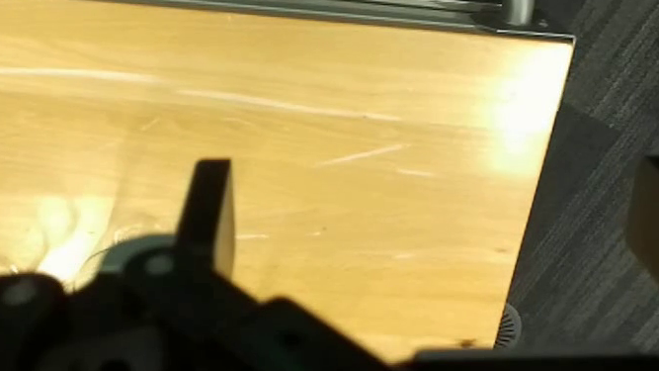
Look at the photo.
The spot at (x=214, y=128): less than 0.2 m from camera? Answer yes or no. no
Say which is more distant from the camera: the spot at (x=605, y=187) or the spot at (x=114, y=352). spot at (x=605, y=187)
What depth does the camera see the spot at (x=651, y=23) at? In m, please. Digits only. 1.424
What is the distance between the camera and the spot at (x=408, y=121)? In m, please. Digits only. 0.564
